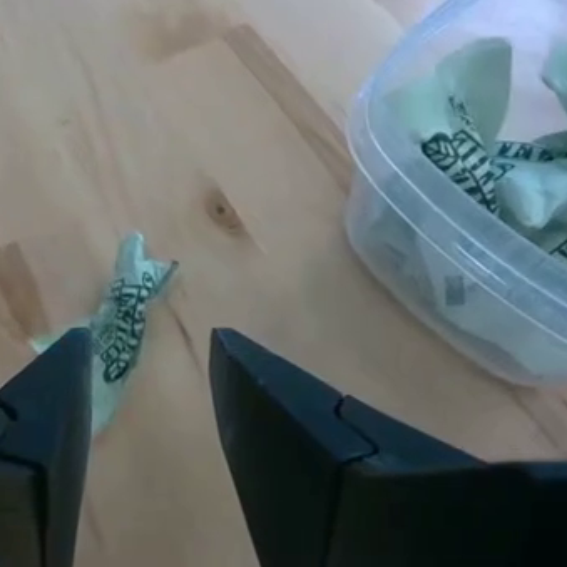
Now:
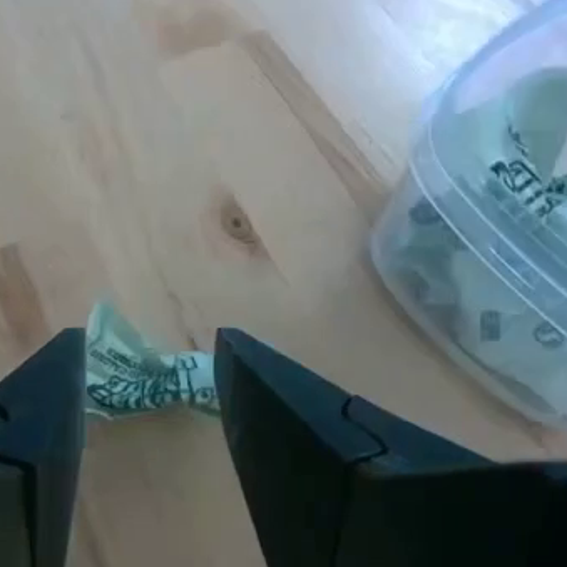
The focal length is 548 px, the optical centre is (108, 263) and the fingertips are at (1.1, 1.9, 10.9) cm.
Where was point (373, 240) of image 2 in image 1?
[347, 216]
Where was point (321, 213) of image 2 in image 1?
[303, 195]
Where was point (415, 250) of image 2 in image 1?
[386, 222]
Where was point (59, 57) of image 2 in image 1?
[55, 68]
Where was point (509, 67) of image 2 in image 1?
[446, 43]
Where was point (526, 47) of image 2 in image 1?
[464, 21]
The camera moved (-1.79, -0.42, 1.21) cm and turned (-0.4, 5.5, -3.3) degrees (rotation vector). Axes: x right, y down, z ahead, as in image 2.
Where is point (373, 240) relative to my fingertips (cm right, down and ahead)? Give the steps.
In image 1: (347, 216)
Lens distortion: small
With the camera's turn undone = (347, 216) rotated by (0.4, -5.5, 3.3) degrees = (289, 226)
Disparity in x = 289 - 373 = -84 px
Pixels from centre = 289 - 108 = 181 px
Depth = (focal length · move right - pixels from centre · move ahead) / disparity = (548 · (-1.79) - 181 · 1.21) / (-84) = (-980.92 - 219.01) / (-84) = -1199.93 / (-84) = 14.3 cm
Right of the camera = (x - centre x) · depth / focal length = (373 - 108) · 14.3 / 548 = 6.9 cm
Down from the camera = (y - centre y) · depth / focal length = (240 - 263) · 14.3 / 548 = -0.6 cm
From the fingertips = (right, down, depth) - fingertips = (6.9, -0.6, 14.3) - (1.1, 1.9, 10.9) = (5.8, -2.5, 3.4) cm
Between the fingers? no
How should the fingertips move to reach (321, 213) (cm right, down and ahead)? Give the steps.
In image 1: (303, 195)
Lens distortion: small
With the camera's turn undone = (303, 195) rotated by (0.4, -5.5, 3.3) degrees = (249, 203)
Disparity in x = 249 - 321 = -72 px
Pixels from centre = 249 - 108 = 141 px
Depth = (focal length · move right - pixels from centre · move ahead) / disparity = (548 · (-1.79) - 141 · 1.21) / (-72) = (-980.92 - 170.61) / (-72) = -1151.53 / (-72) = 16.0 cm
Right of the camera = (x - centre x) · depth / focal length = (321 - 108) · 16.0 / 548 = 6.2 cm
Down from the camera = (y - centre y) · depth / focal length = (213 - 263) · 16.0 / 548 = -1.5 cm
From the fingertips = (right, down, depth) - fingertips = (6.2, -1.5, 16.0) - (1.1, 1.9, 10.9) = (5.1, -3.4, 5.1) cm
Between the fingers? no
